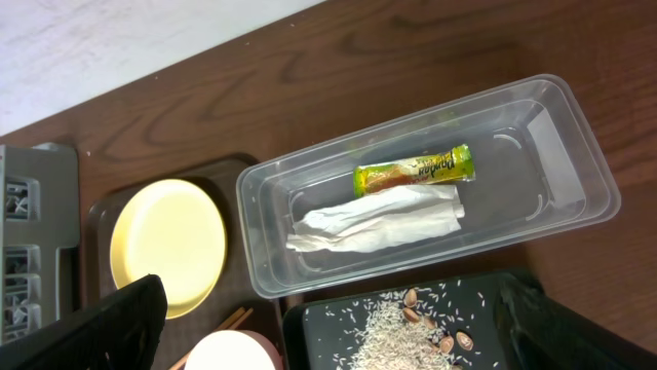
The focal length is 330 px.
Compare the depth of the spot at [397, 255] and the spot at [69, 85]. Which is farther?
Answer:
The spot at [69, 85]
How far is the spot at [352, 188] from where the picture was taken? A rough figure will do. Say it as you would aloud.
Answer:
Forty centimetres
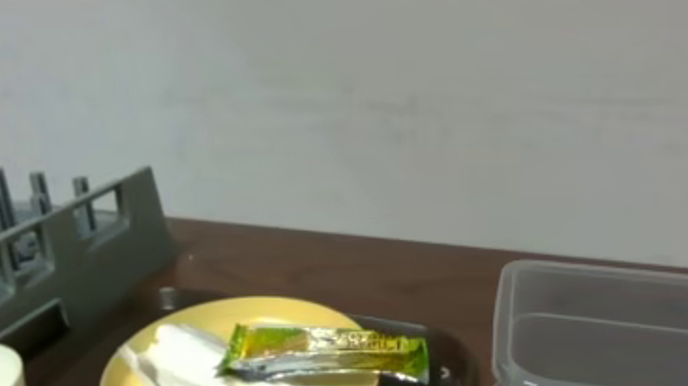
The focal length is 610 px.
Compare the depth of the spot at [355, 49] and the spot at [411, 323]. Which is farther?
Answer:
The spot at [355, 49]
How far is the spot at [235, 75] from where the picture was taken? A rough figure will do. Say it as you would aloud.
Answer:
Sixty-four centimetres
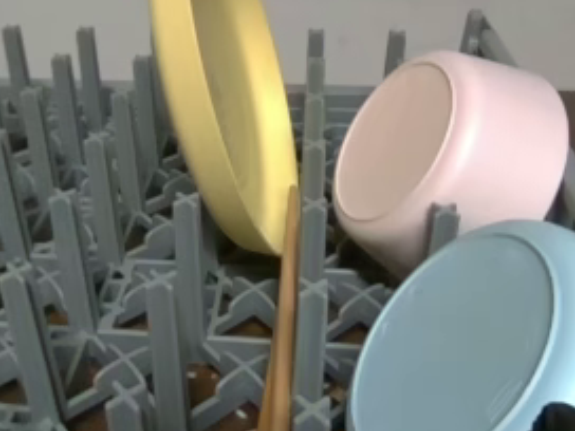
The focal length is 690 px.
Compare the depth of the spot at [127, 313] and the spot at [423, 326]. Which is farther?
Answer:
The spot at [127, 313]
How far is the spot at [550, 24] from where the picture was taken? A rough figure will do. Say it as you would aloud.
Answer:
Fifty-nine centimetres
